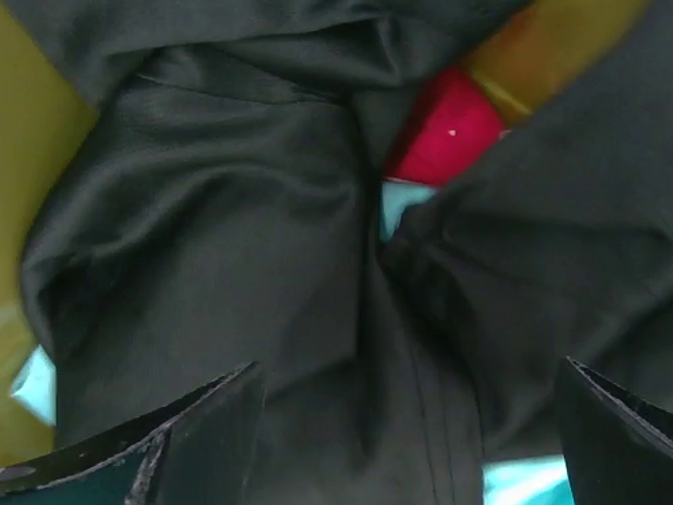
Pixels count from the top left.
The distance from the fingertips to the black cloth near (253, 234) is 0.070 meters.
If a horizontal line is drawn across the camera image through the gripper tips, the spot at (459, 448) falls below it.
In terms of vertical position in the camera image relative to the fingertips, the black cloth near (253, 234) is further up.
